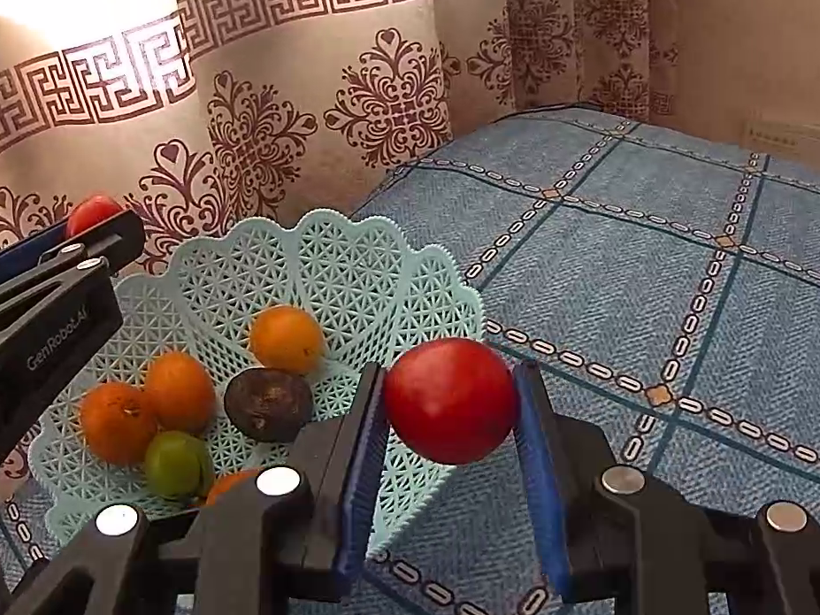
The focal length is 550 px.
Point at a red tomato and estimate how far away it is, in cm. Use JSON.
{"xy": [453, 399], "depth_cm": 10.7}
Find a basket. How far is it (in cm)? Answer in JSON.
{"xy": [379, 295], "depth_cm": 28.2}
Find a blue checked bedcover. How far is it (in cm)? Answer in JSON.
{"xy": [762, 327], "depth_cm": 25.6}
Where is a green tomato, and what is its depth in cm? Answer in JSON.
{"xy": [178, 459], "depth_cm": 19.8}
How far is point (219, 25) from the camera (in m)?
0.38
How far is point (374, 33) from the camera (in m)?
0.42
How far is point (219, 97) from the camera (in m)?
0.40
